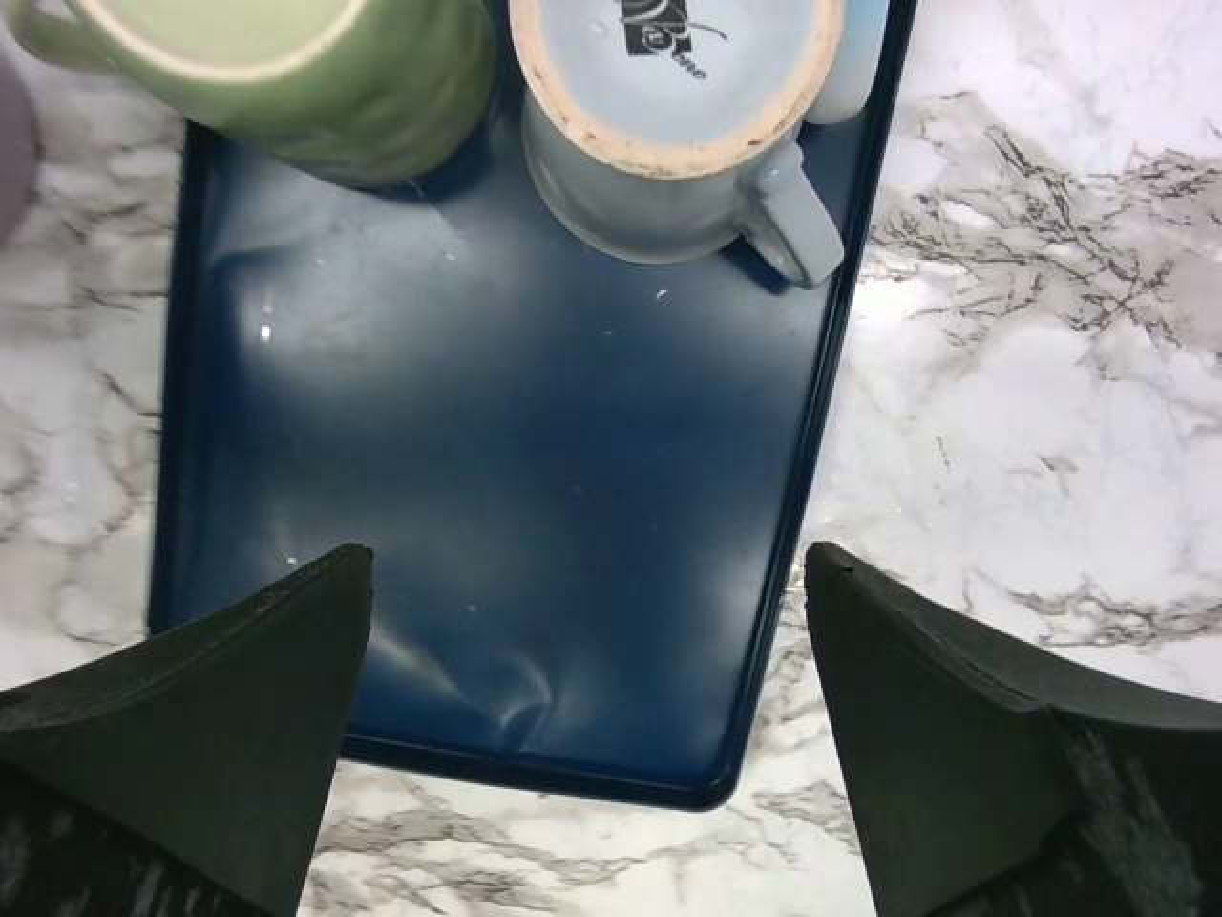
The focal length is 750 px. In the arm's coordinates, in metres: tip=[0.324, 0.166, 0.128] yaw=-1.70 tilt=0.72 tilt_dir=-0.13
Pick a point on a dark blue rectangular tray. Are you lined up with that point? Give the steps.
Dark blue rectangular tray: pixel (562, 434)
Going straight down, the gripper lands at: (598, 471)
Gap right in the picture ≈ -0.013 m
Gap up in the picture ≈ 0.012 m
Picture right, in the arm's axes = (cos(yaw), sin(yaw)) = (cos(-1.70), sin(-1.70)) = (-0.129, -0.992)
Picture up, in the arm's axes = (-sin(yaw), cos(yaw)) = (0.992, -0.129)
Move = gap right * picture right + gap up * picture up = -0.013 * (-0.129, -0.992) + 0.012 * (0.992, -0.129) = (0.014, 0.011) m
Goal = tip + move = (0.324, 0.166) + (0.014, 0.011) = (0.338, 0.177) m
Distance to move = sqrt(0.014^2 + 0.011^2) = 0.018 m
Lined up (within 0.02 m)? 0.018 < 0.02, so yes
